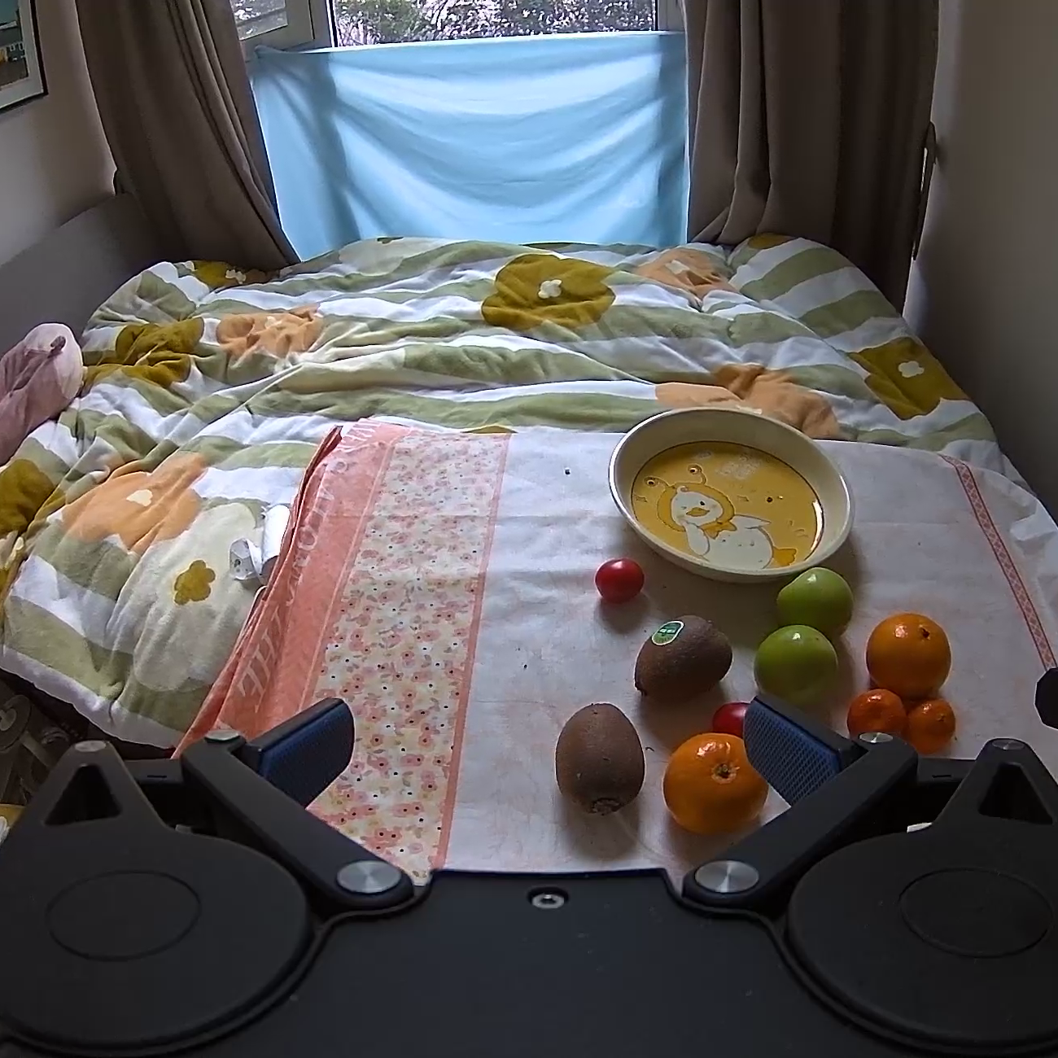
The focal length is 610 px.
From this vantage point, how far off is the orange at (907, 652) in centimeters? Format: JSON -> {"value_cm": 34.0}
Which object lies further away from the lens, the cloth at (808, 101) or the brown kiwi at (600, 751)? Format: JSON -> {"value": "cloth"}
Judging by the image, how wide do you think the brown kiwi at (600, 751) is in centimeters? Format: JSON -> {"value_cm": 4.9}
